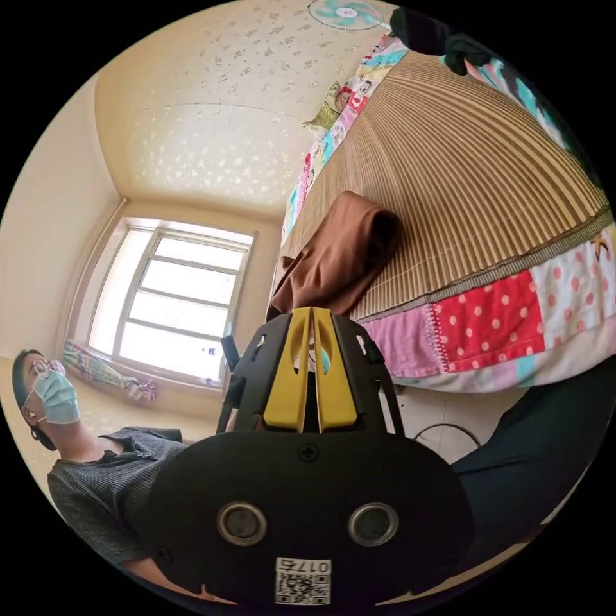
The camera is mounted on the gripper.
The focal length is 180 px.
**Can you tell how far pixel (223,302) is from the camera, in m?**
~2.111 meters

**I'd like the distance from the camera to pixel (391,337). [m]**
~0.246 meters

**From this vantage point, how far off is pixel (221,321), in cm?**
~205.9 centimeters

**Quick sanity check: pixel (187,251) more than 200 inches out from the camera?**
no

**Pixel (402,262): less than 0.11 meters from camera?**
no

